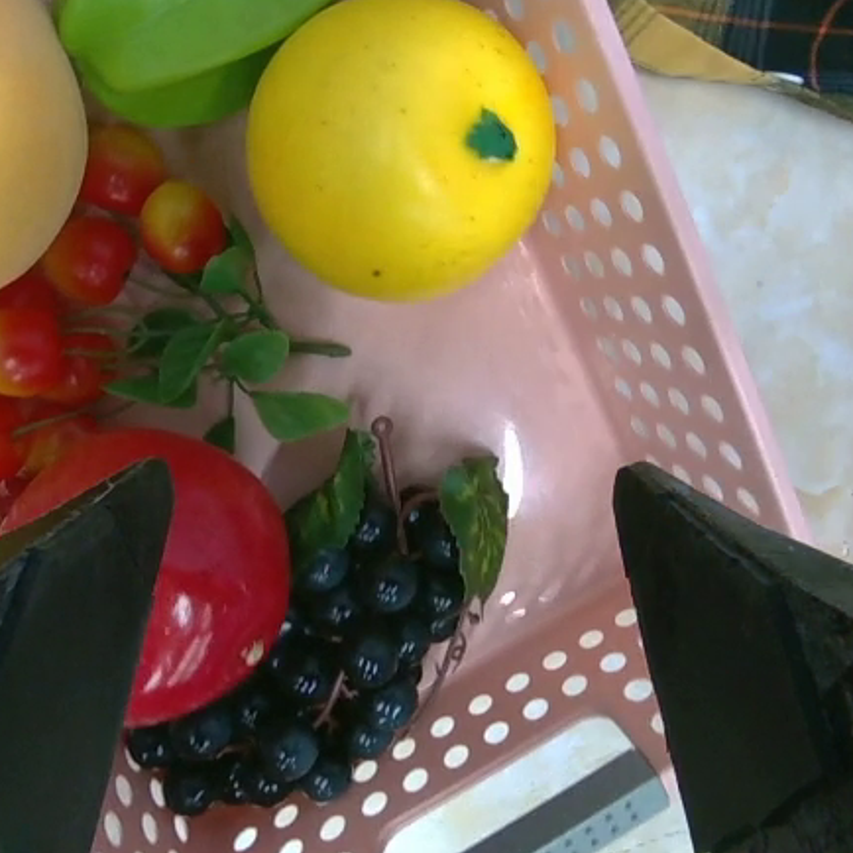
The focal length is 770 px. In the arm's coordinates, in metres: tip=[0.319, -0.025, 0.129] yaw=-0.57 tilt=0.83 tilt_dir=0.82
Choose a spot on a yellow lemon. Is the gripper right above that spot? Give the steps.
Yellow lemon: pixel (403, 116)
Spot straight below the gripper: (343, 431)
Gap right in the image ≈ 0.007 m
Gap up in the image ≈ 0.078 m
Image right, in the arm's axes = (cos(yaw), sin(yaw)) = (cos(-0.57), sin(-0.57)) = (0.842, -0.540)
Image up, in the arm's axes = (-sin(yaw), cos(yaw)) = (0.540, 0.842)
Move = gap right × image right + gap up × image up = 0.007 × (0.842, -0.540) + 0.078 × (0.540, 0.842) = (0.048, 0.062) m
Goal = tip + move = (0.319, -0.025) + (0.048, 0.062) = (0.367, 0.037) m
Distance to move = √(0.048² + 0.062²) = 0.078 m
Lined up (within 0.02 m)? 0.078 ≥ 0.02, so no
